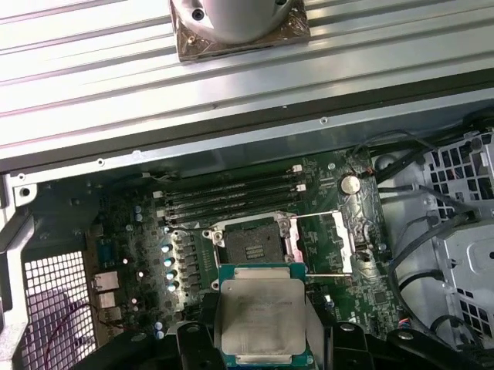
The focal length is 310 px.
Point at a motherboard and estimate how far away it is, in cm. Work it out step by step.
Pixel: (309, 210)
Opposite edges: (119, 278), (386, 240)
Apparent size = √((386 − 119)² + (278 − 240)²) = 270 px
True size ≈ 28.2 cm
Distance from the camera = focal length × true size ÷ apparent size = 310 × 28.2 ÷ 270 = 32.4 cm
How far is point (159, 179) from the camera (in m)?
0.318
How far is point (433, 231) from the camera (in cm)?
26.1
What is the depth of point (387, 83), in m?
0.355
